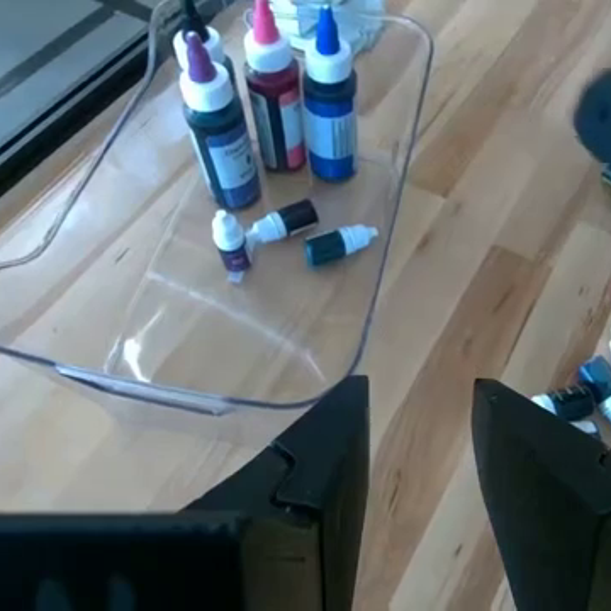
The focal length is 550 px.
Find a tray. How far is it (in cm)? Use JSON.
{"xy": [106, 302], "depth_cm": 35.0}
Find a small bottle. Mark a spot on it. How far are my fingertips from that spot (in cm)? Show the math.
Where the fingertips would meet: pixel (430, 406), depth ~ 11.0 cm
Small bottle: pixel (328, 58), depth ~ 31.1 cm
Forward = object depth - fingertip depth = 31.1 - 11.0 = 20.1 cm
Right of the fingertips ~ -3.9 cm
Down from the fingertips ~ -16.2 cm
Total distance = sqrt(forward**2 + right**2 + down**2) = sqrt(20.1**2 + (-3.9)**2 + (-16.2)**2) = 26.1 cm
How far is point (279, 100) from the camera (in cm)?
34.5
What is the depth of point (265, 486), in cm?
6.3
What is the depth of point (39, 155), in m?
0.405
